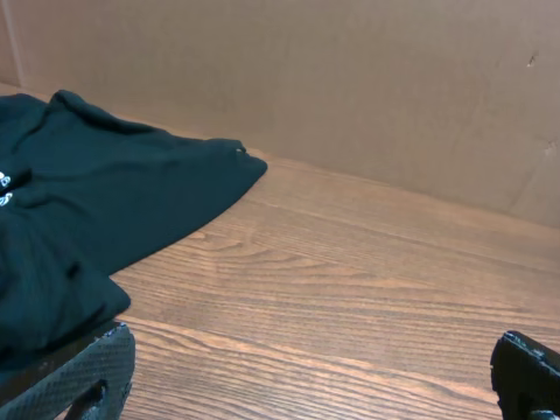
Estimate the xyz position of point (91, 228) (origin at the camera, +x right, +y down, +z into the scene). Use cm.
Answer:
(-16.7, 1.6, 35.6)

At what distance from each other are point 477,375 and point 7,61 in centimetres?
72.5

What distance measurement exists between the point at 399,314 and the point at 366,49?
0.354 meters

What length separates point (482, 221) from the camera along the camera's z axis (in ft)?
1.894

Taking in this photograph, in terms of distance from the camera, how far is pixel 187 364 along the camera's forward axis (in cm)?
27.0

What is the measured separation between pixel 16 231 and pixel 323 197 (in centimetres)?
35.4

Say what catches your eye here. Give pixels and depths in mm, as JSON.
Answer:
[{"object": "brown cardboard wall", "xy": [410, 81], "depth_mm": 523}]

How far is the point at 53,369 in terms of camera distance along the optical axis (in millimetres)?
72

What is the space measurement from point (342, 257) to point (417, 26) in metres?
0.322

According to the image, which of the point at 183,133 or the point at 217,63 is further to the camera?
the point at 183,133

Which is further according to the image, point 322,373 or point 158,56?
point 158,56

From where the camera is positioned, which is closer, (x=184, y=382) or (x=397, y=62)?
(x=184, y=382)

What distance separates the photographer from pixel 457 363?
0.318 m

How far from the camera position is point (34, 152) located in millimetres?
438

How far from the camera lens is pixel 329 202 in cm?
51.9

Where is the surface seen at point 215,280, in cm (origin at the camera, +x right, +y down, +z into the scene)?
(-5.7, 6.3, 34.6)

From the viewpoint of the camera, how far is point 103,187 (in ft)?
1.305

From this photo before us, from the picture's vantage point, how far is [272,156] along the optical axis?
23.73 inches
